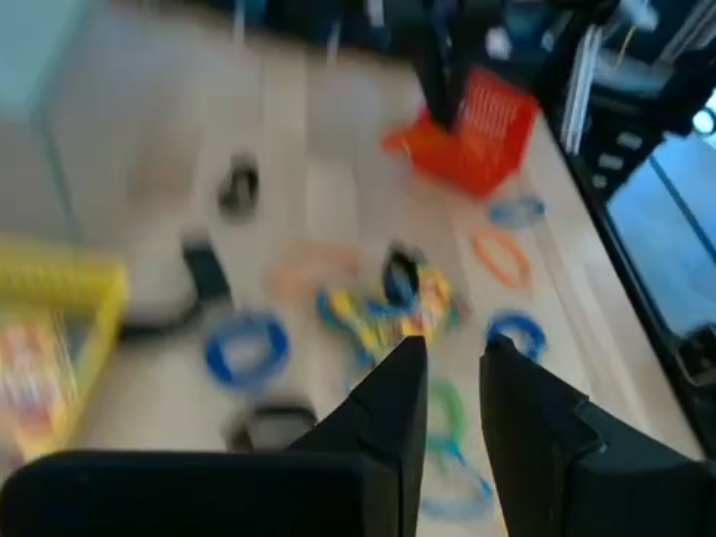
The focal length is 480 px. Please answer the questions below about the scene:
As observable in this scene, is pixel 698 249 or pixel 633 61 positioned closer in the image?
pixel 698 249

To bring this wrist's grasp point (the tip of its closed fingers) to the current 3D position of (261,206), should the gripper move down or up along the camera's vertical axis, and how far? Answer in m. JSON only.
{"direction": "up", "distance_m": 0.071}

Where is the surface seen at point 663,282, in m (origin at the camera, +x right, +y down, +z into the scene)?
(1.167, 0.054, 1.742)

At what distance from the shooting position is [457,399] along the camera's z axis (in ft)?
1.104

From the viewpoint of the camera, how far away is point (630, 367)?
0.402m

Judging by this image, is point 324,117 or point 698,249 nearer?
point 324,117

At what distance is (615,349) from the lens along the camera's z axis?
410 millimetres

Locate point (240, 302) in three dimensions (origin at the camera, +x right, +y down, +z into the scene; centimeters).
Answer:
(-8.0, 2.3, 34.5)

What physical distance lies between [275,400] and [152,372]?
74 mm

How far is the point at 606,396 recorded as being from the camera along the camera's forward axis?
1.235 feet

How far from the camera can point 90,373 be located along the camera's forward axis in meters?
0.248

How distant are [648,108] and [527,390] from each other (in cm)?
77.8

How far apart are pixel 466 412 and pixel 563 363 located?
0.108m

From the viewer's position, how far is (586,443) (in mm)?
59

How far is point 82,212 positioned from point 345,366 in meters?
0.214

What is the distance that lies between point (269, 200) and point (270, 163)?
0.149ft

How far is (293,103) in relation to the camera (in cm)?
49.7

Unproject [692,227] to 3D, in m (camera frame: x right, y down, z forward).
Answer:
(1.516, -0.187, 2.048)

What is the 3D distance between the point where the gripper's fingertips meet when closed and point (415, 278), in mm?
265

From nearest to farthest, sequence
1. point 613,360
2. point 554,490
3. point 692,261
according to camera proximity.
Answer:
point 554,490 → point 613,360 → point 692,261

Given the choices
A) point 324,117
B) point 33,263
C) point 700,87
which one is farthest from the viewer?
point 700,87

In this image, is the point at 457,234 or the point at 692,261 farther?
the point at 692,261

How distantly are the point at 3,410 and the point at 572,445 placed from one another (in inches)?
10.82

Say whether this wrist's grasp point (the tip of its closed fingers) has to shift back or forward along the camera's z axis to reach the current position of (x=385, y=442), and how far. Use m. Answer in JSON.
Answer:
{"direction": "back", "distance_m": 0.047}

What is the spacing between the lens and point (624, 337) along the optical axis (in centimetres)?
42.2

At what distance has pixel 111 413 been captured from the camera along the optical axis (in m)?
0.281

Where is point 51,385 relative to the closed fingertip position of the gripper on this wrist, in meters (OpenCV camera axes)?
(-0.174, 0.039, 0.148)
